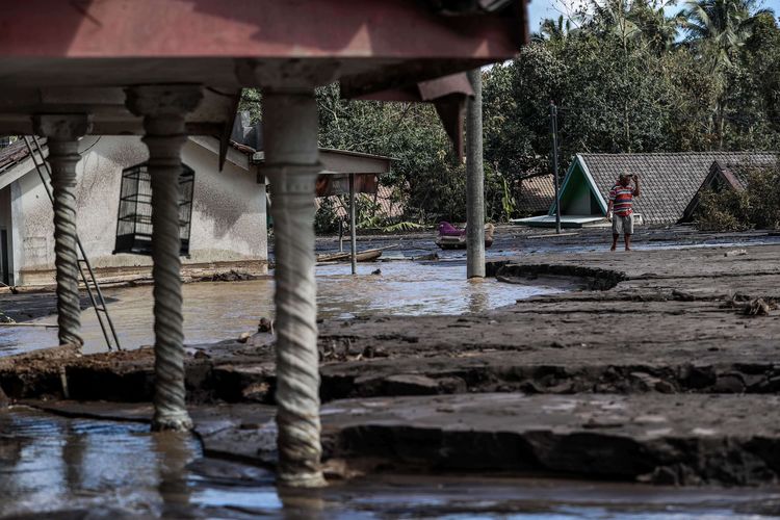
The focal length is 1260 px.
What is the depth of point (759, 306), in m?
12.273
